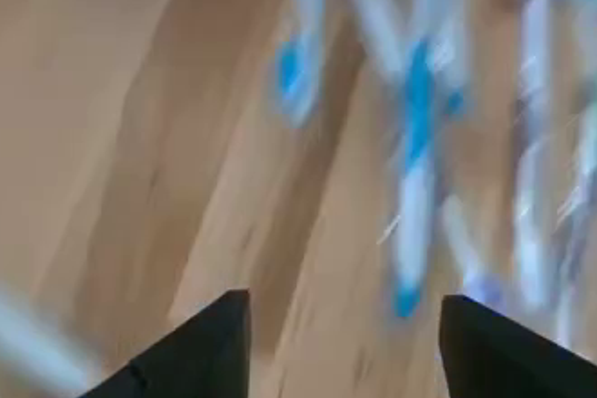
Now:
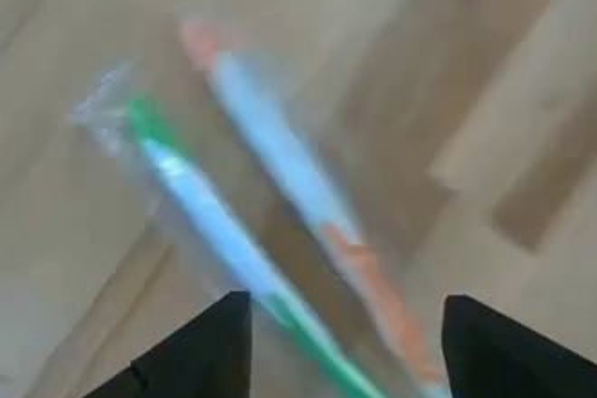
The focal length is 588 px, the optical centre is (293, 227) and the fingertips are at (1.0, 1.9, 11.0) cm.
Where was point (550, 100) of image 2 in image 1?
[246, 237]
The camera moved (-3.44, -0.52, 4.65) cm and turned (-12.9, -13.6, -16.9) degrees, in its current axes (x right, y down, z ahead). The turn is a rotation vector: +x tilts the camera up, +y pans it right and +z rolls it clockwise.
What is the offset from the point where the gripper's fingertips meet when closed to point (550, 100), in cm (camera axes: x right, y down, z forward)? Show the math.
In image 1: (246, 237)
Lens distortion: small
With the camera's turn undone = (246, 237) rotated by (12.9, 13.6, 16.9) degrees = (405, 110)
Shift in x = 405 - 550 = -145 px
Pixels from centre = 405 - 293 = 112 px
Depth = (focal length * move right - pixels from centre * move ahead) / shift = (588 * (-3.44) - 112 * 4.65) / (-145) = (-2022.72 - 520.8) / (-145) = -2543.52 / (-145) = 17.5 cm
Right of the camera = (x - centre x) * depth / focal length = (550 - 293) * 17.5 / 588 = 7.6 cm
Down from the camera = (y - centre y) * depth / focal length = (100 - 227) * 17.5 / 588 = -3.8 cm
From the fingertips = (right, down, depth) - fingertips = (7.6, -3.8, 17.5) - (1.0, 1.9, 11.0) = (6.6, -5.7, 6.5) cm
Would closing now pinch that exact spot? no
